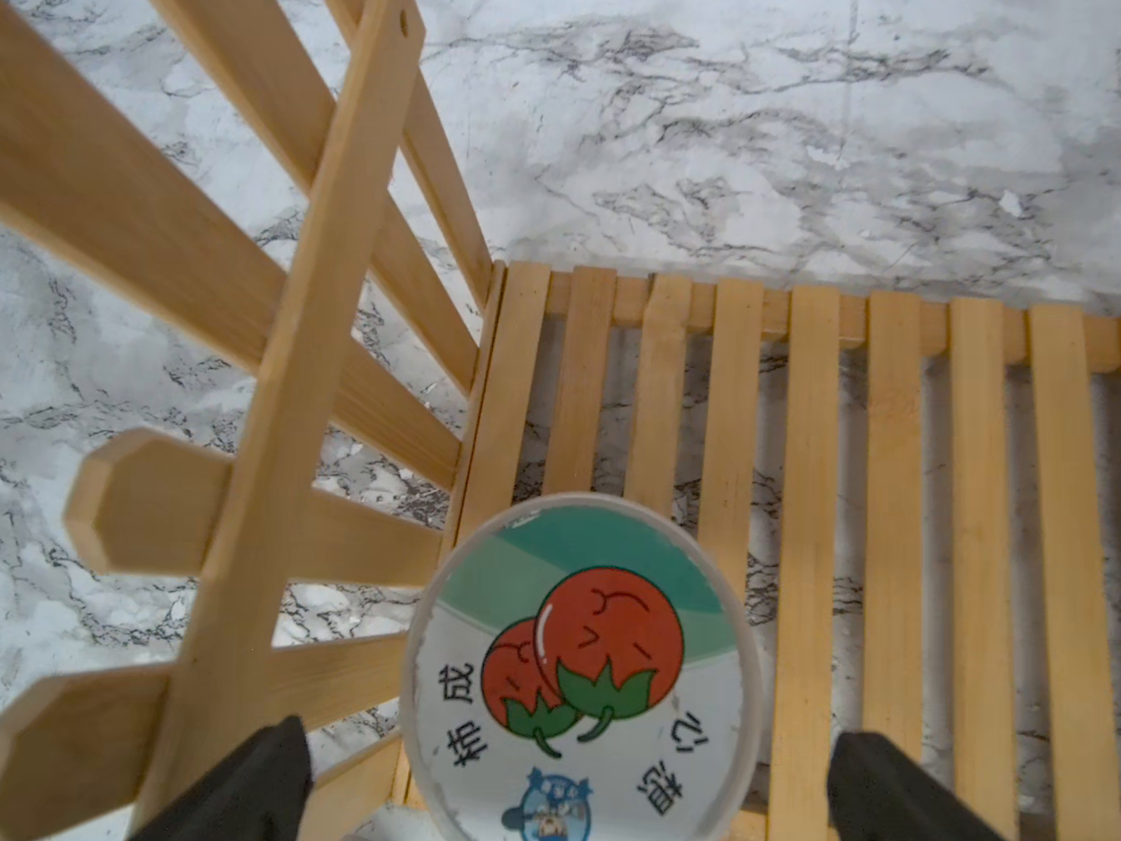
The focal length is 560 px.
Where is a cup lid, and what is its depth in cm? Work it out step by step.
Location: (582, 681)
Endpoints: (402, 681), (760, 720)
Apparent size = √((760 - 402)² + (720 - 681)²) = 360 px
Actual size ≈ 8.2 cm
Distance from the camera = focal length · actual size / apparent size = 560 · 8.2 / 360 = 12.8 cm
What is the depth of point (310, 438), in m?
0.124
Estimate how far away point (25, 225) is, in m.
0.070
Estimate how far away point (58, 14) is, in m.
0.349
